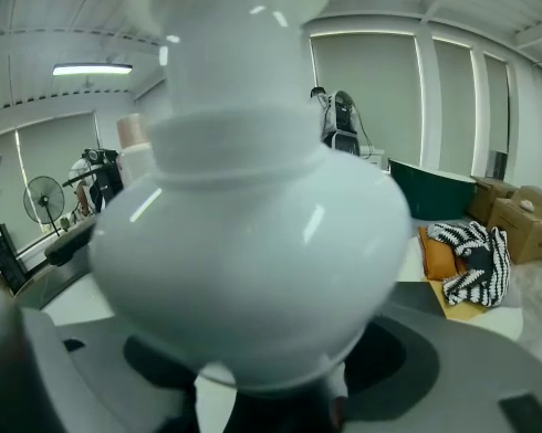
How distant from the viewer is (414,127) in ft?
5.706

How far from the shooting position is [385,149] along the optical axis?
201.5 centimetres

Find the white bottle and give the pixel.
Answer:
[252,214]

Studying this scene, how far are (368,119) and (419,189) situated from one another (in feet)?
3.897

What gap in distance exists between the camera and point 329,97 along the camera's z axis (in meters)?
1.287

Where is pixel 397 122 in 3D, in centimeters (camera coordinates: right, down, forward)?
(174.5, -132.5, 180.1)

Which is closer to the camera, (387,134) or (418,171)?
(418,171)

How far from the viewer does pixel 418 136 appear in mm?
1764

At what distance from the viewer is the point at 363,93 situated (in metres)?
1.812

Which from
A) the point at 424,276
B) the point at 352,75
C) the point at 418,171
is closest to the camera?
the point at 424,276

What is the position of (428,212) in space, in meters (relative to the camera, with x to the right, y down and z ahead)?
(1.832, -0.054, 1.506)

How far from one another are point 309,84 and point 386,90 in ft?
3.539

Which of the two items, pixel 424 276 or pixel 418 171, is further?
pixel 418 171

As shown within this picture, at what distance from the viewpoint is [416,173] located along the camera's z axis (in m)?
1.396

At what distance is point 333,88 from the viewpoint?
1.916 metres

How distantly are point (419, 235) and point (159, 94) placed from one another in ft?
15.256

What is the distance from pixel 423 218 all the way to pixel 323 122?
1.619 meters

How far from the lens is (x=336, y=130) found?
1.280 meters
